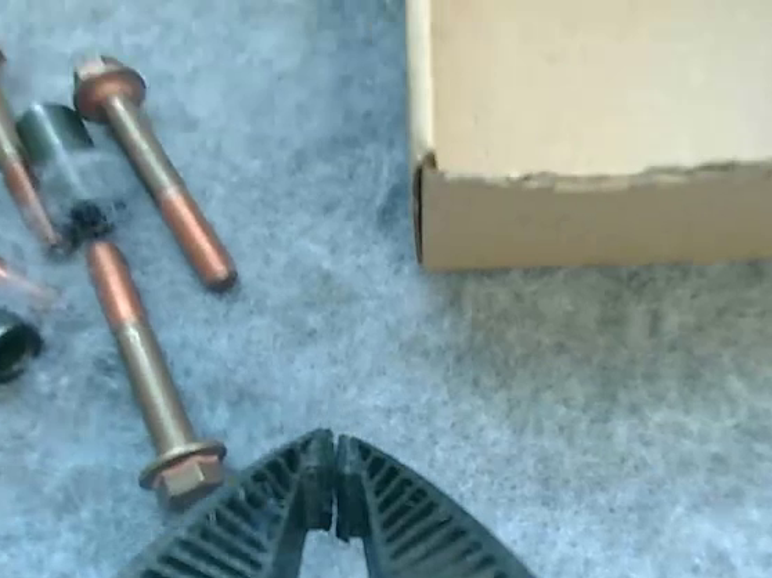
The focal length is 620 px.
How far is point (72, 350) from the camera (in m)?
0.165
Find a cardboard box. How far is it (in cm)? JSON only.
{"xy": [596, 132], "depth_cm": 17.2}
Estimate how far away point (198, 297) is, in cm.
16.8
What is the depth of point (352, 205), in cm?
17.2
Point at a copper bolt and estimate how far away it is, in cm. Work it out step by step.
Pixel: (109, 90)
Edge pixels: (86, 62), (233, 263)
Apparent size = √((233 − 86)² + (263 − 62)²) = 249 px
Physical size ≈ 7.1 cm
Distance from the camera = focal length × physical size ÷ apparent size = 620 × 7.1 ÷ 249 = 17.7 cm
